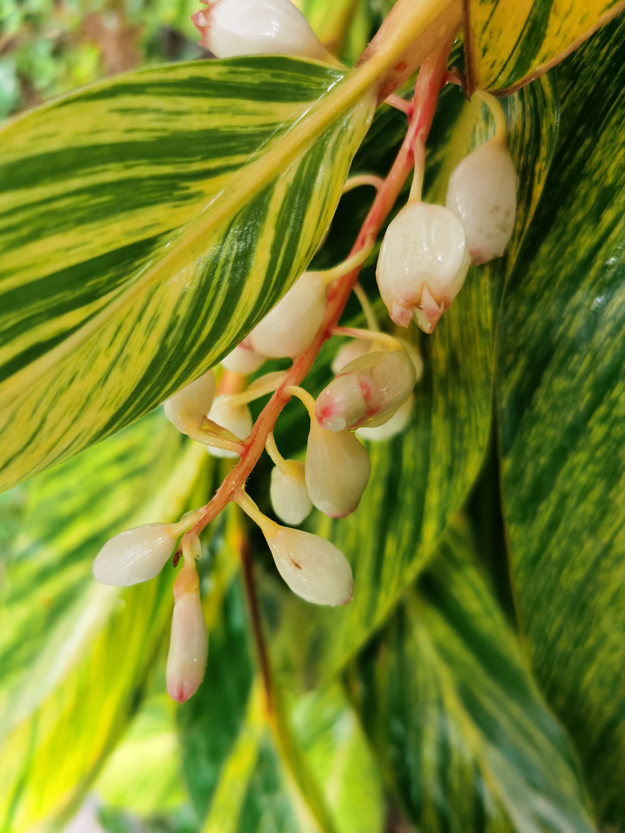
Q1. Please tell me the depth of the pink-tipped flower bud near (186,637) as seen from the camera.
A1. Roughly 17.1 centimetres

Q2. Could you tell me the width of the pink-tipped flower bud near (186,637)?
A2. Roughly 0.7 centimetres

